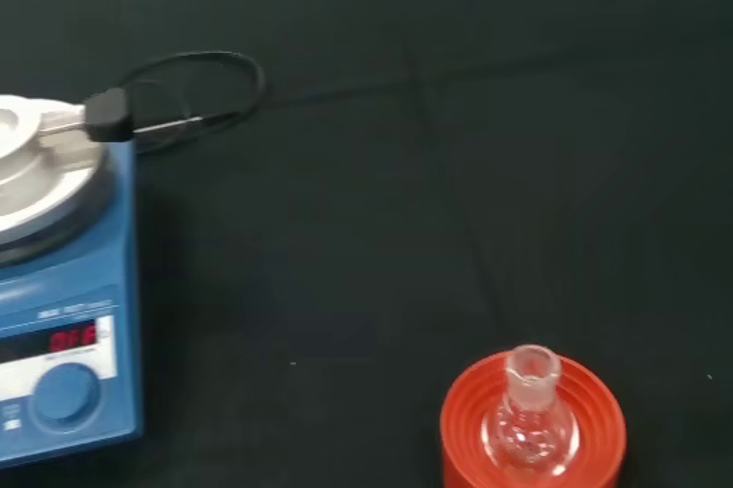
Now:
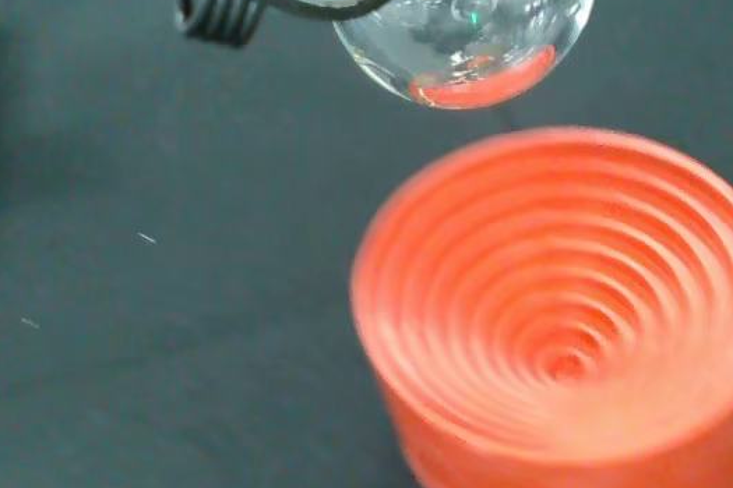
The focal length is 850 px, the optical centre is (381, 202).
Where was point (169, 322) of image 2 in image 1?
[317, 418]
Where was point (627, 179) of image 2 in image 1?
[565, 377]
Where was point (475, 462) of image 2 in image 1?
out of view
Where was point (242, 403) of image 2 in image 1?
[364, 467]
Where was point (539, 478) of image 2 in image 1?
out of view
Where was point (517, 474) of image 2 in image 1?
out of view
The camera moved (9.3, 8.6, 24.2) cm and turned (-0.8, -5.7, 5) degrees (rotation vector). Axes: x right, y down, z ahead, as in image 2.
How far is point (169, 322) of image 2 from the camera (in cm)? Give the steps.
In image 1: (317, 418)
Lens distortion: small
With the camera's turn undone = (317, 418) rotated by (0.8, 5.7, -5) degrees = (420, 406)
Parallax in x = 420 - 169 = 251 px
Pixels from centre = 420 - 381 = 39 px
Depth = (focal length × move right - pixels from centre × move ahead) / parallax = (850 × 9.3 - 39 × 24.2) / 251 = (7905 - 943.8) / 251 = 6961.2 / 251 = 27.7 cm
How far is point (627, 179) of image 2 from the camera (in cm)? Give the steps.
In image 1: (565, 377)
Lens distortion: small
With the camera's turn undone = (565, 377) rotated by (0.8, 5.7, -5) degrees = (670, 349)
Parallax in y = 349 - 179 = 170 px
Pixels from centre = 349 - 202 = 147 px
Depth = (focal length × move down - pixels from centre × move ahead) / parallax = (850 × 8.6 - 147 × 24.2) / 170 = (7310 - 3557.4) / 170 = 3752.6 / 170 = 22.1 cm
